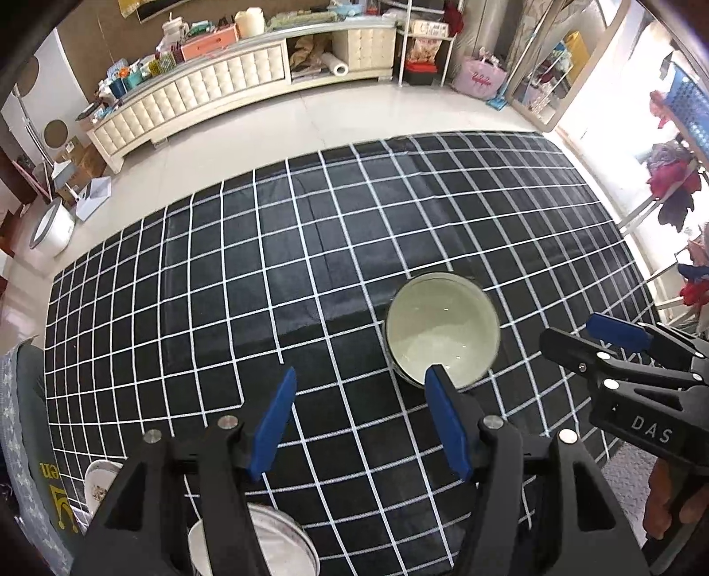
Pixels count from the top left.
which one is more distant point (229, 427) or the black checked tablecloth at (310, 266)
Reply in plain English.
That would be the black checked tablecloth at (310, 266).

Pick the farther one: the long cream cabinet at (222, 89) or the pale green bowl at (443, 328). Reply in plain English.
The long cream cabinet is further.

How far off is the pale green bowl at (443, 328) from the long cream cabinet at (222, 89)? Reply in plain English.
It's about 148.2 cm.

Point (455, 126) vs point (326, 198), which is nearer the lens? Reply in plain English.
Point (326, 198), it seems.

